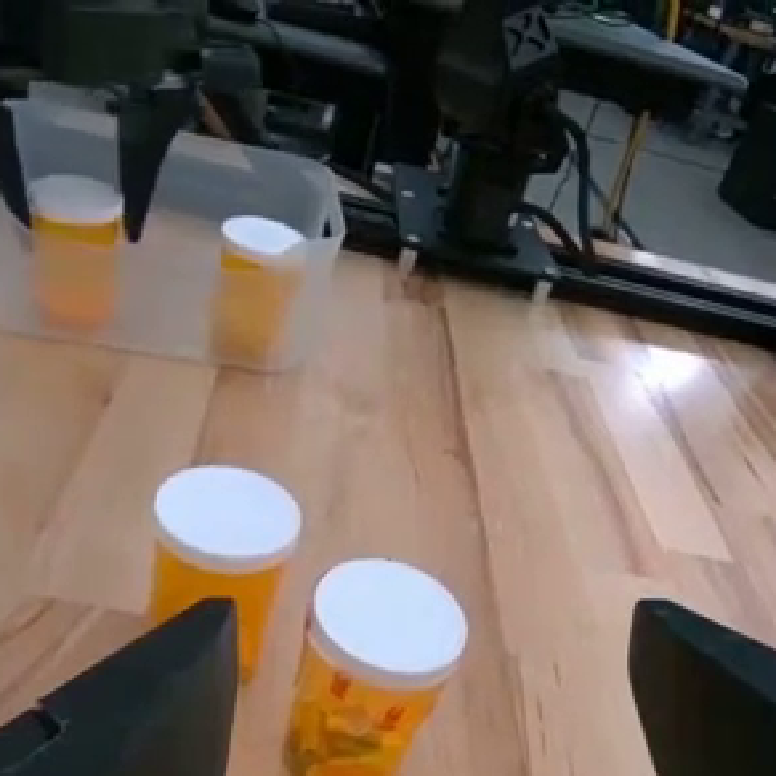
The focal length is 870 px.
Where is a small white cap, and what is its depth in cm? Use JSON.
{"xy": [78, 200], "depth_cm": 43.0}
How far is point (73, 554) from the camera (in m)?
0.332
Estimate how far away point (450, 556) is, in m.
0.385
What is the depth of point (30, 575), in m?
0.318
